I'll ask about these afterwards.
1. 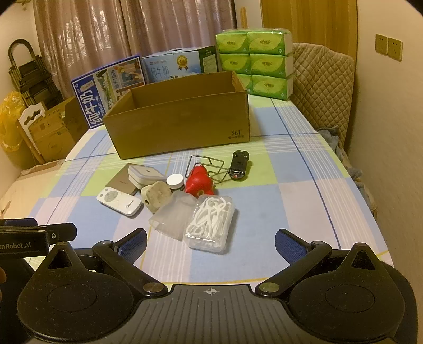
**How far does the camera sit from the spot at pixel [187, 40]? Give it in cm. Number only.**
127.2

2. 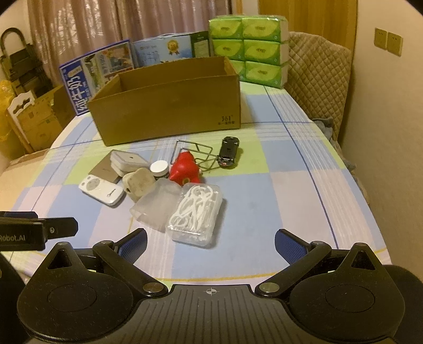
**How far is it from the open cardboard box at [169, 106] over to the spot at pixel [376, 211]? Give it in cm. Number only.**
94.6

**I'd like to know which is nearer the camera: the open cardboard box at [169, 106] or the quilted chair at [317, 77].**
open cardboard box

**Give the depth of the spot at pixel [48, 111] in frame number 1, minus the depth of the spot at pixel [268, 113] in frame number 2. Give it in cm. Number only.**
55.1

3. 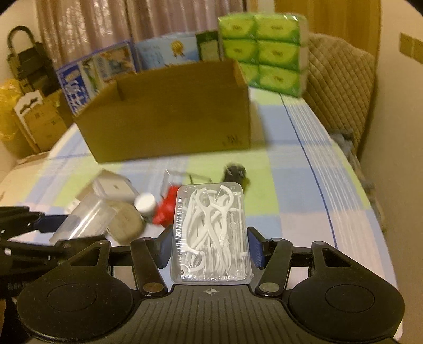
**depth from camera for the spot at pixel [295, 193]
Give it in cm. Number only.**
28.3

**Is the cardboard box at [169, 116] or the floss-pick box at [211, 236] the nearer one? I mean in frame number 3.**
floss-pick box

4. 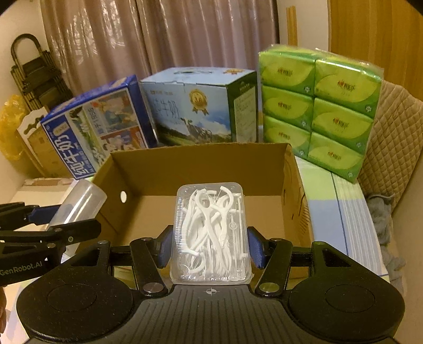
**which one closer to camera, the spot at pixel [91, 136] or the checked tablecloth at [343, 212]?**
checked tablecloth at [343, 212]

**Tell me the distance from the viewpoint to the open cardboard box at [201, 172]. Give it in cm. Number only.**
36.0

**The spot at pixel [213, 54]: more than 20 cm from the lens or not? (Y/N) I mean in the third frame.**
Y

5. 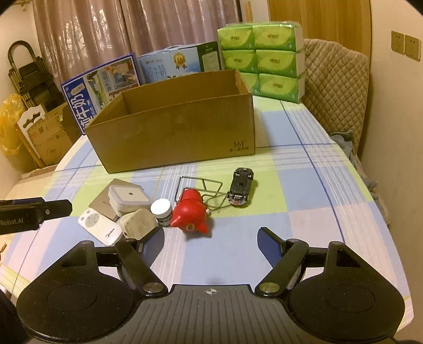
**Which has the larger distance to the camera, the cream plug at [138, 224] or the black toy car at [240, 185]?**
black toy car

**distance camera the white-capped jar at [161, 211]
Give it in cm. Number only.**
27.5

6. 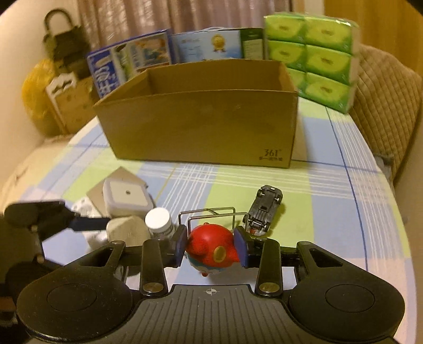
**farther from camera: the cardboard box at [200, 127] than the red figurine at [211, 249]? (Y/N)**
Y

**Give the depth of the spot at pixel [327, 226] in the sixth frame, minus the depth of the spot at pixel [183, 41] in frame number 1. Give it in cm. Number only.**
-104.9

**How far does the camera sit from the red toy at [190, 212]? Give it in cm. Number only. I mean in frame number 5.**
25.5

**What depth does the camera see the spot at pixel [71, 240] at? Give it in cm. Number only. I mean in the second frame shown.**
26.1

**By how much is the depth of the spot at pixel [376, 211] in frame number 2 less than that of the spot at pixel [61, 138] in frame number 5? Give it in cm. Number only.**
34.0

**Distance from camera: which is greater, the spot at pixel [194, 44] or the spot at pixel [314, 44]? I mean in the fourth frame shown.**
spot at pixel [194, 44]

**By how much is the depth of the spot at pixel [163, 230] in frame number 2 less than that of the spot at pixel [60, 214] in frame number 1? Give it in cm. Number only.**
9.3

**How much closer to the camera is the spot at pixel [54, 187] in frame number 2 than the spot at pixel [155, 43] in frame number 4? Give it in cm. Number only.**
66.7

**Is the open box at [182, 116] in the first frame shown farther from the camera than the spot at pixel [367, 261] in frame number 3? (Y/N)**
Y

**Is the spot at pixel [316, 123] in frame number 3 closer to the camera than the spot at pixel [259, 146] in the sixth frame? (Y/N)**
N

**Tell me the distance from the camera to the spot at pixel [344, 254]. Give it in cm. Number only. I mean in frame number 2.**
7.2

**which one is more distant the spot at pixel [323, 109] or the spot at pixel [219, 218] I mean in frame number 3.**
spot at pixel [323, 109]

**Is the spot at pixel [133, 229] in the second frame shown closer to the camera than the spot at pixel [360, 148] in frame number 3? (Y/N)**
Y

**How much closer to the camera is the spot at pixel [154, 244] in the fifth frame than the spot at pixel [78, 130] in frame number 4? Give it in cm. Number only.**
29.5

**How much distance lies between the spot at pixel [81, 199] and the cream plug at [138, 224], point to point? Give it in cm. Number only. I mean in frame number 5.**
21.8

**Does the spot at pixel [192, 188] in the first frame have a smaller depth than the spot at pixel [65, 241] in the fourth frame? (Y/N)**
N

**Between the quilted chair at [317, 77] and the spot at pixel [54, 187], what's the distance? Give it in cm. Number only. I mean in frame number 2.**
101.6

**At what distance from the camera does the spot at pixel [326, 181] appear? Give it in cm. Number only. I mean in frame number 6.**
27.2

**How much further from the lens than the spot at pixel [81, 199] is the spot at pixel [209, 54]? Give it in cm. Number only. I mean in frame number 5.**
15.4

